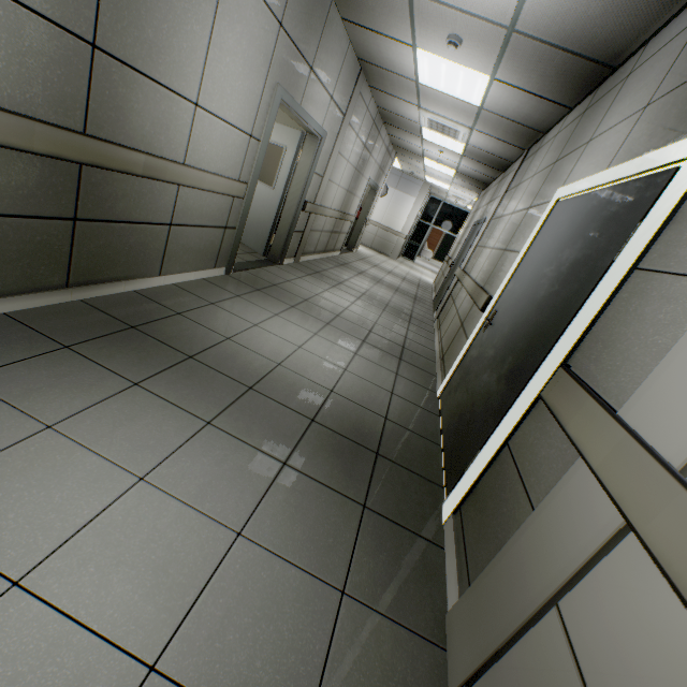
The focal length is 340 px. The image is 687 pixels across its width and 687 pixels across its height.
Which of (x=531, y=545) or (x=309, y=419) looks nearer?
(x=531, y=545)

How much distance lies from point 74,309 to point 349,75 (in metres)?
5.13

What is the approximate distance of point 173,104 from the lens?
2.60 meters

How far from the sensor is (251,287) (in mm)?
4398

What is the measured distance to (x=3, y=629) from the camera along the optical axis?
0.97 metres

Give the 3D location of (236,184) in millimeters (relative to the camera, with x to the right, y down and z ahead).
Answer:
(-1151, -1718, 3703)

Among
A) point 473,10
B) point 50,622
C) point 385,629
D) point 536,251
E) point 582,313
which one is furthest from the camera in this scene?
point 473,10

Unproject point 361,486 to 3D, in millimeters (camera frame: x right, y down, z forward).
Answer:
(104, 843, 2021)

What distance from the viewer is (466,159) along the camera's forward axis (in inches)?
313

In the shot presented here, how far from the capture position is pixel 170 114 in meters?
2.61

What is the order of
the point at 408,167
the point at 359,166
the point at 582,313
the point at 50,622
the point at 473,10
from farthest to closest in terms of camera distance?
1. the point at 408,167
2. the point at 359,166
3. the point at 473,10
4. the point at 582,313
5. the point at 50,622

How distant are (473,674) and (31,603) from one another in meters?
1.45

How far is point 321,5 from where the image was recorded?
3760 millimetres

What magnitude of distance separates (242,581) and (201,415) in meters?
0.96

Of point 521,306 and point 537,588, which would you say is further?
point 521,306

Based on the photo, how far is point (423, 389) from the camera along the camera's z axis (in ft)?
12.1

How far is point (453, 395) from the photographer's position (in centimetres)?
311

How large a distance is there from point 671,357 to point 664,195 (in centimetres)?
87

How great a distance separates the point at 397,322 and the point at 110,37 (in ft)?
15.1

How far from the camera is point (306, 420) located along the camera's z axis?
238 cm

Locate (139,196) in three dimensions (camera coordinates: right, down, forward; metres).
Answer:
(-1.60, -1.15, 2.69)

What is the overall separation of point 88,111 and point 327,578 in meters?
2.88
